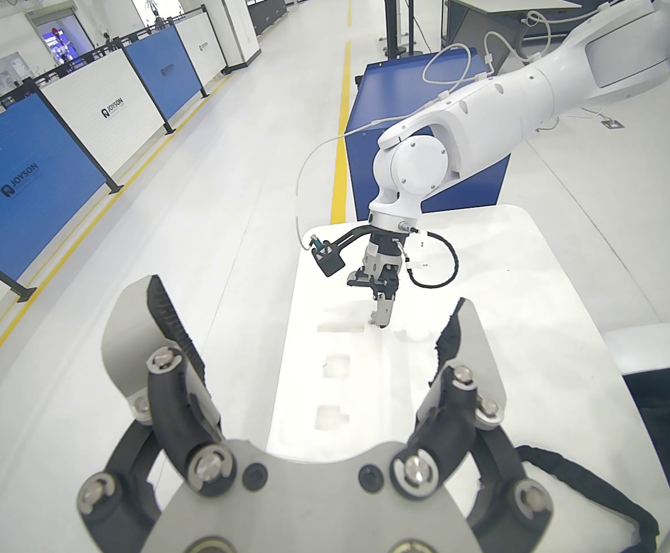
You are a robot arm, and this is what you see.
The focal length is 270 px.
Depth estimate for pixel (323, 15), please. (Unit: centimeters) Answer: 599.8 cm
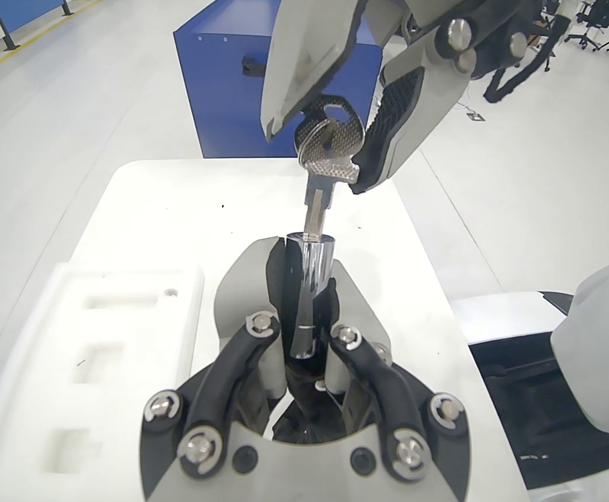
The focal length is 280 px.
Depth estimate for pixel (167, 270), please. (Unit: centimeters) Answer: 39.9 cm
